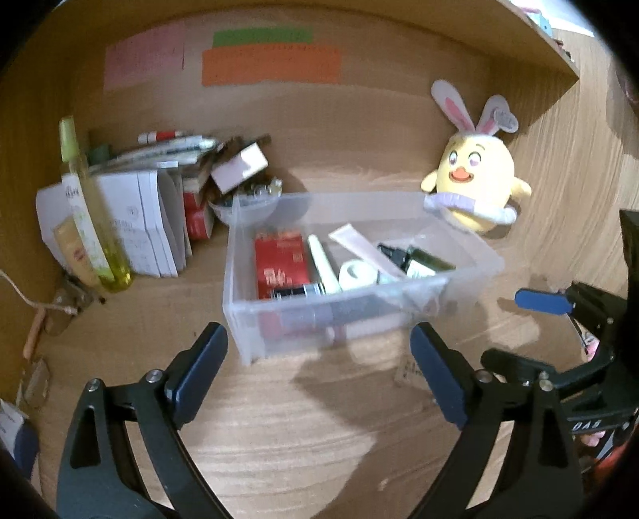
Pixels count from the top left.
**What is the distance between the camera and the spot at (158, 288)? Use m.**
about 0.244 m

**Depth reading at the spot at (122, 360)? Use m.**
about 0.165 m

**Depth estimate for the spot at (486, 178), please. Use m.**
about 0.301 m

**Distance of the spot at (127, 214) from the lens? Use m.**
about 0.204 m

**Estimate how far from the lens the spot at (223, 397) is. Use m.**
about 0.161 m

